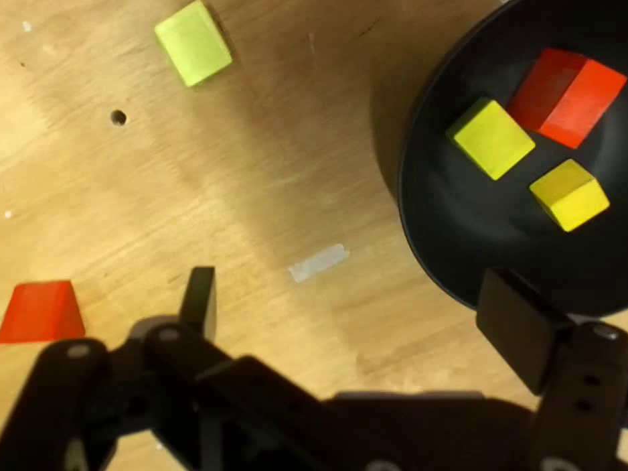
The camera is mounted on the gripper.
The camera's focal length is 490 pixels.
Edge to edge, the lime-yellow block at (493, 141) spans 3.9 cm.
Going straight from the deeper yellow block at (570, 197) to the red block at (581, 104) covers 5.6 cm.
